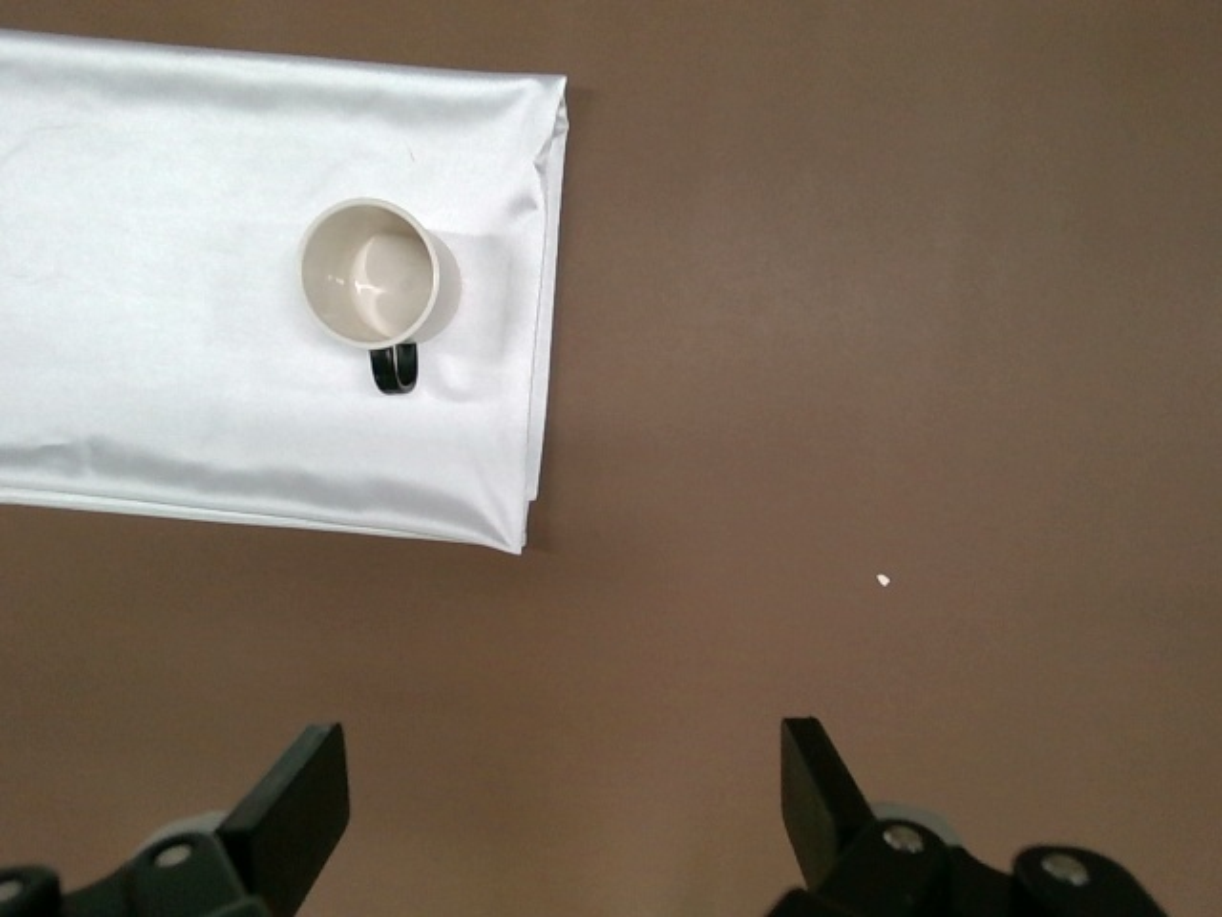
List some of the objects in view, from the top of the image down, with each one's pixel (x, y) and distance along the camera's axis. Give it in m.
1. white mug: [373, 276]; 0.556 m
2. white folded cloth: [161, 352]; 0.565 m

